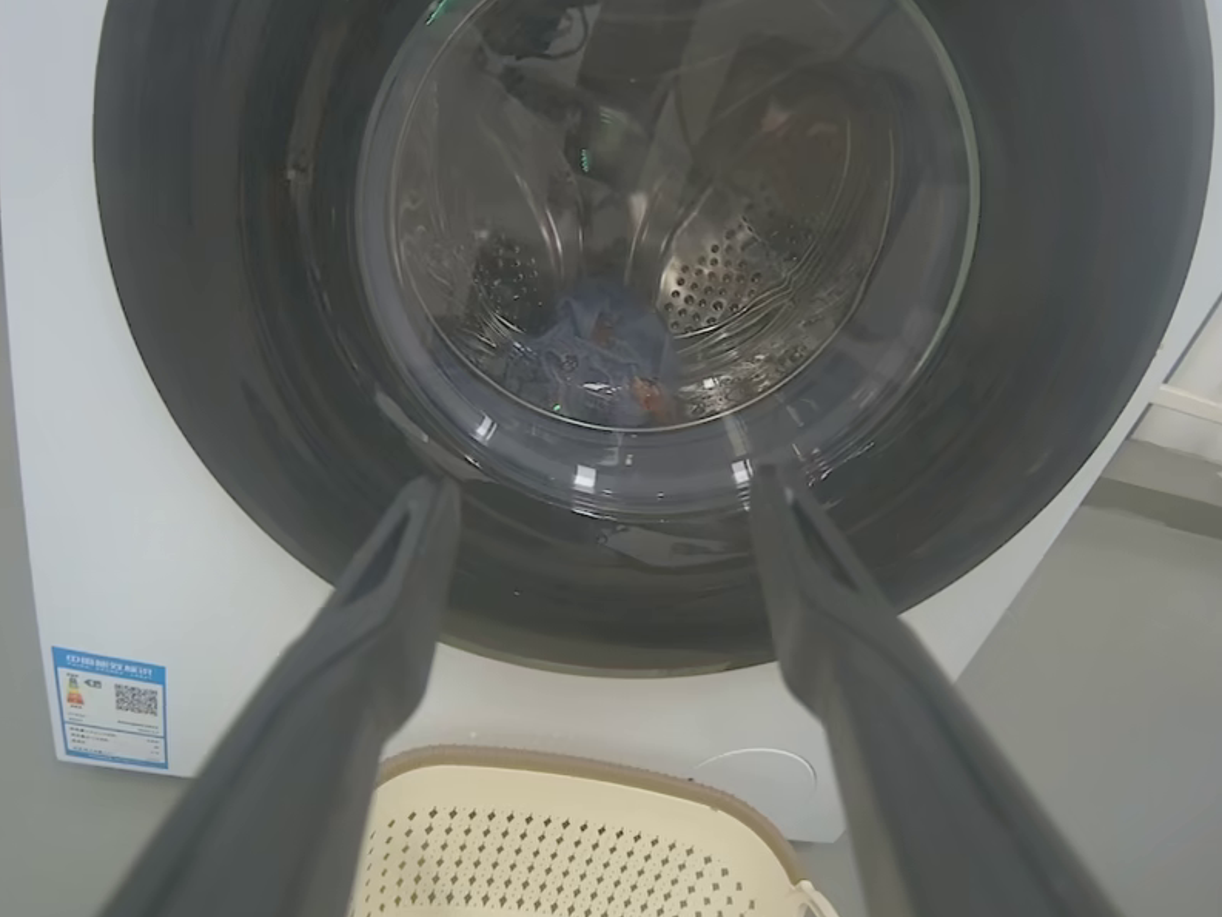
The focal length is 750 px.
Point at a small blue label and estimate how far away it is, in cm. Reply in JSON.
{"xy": [108, 703], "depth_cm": 45.6}
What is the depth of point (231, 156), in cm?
29.5
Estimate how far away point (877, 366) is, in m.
0.395
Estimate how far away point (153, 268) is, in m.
0.299
